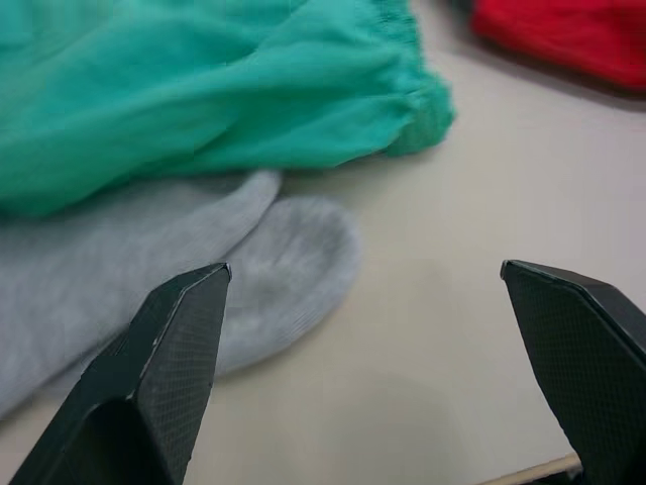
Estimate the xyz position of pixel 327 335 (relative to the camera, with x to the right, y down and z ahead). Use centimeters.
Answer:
(0.1, 2.9, 12.3)

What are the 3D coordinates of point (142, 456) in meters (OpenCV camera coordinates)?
(-0.027, 0.032, 0.058)

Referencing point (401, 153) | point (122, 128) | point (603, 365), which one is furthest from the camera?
point (401, 153)

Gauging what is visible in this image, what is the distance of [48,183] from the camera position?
0.413 feet

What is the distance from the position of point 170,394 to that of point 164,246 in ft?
0.25

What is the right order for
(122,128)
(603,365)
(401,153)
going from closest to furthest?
(603,365) → (122,128) → (401,153)

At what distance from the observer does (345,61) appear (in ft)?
0.46

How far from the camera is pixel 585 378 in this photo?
6.8cm

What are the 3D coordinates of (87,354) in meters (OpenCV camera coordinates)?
(-0.066, 0.031, 0.110)

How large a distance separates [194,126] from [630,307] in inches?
4.91

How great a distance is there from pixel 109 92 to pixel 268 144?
2.18 inches

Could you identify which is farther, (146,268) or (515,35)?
(515,35)

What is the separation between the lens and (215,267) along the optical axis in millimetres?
94

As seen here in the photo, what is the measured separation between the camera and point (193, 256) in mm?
129

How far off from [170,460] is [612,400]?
7.0 centimetres

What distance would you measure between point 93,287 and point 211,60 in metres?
0.09

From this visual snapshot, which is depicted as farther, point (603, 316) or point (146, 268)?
point (146, 268)

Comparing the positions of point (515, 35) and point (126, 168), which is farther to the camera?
point (515, 35)

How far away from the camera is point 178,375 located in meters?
0.07

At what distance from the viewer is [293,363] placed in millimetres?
119

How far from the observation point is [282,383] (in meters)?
0.11

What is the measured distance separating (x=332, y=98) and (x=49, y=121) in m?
0.09

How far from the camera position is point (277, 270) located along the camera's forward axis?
0.13 m
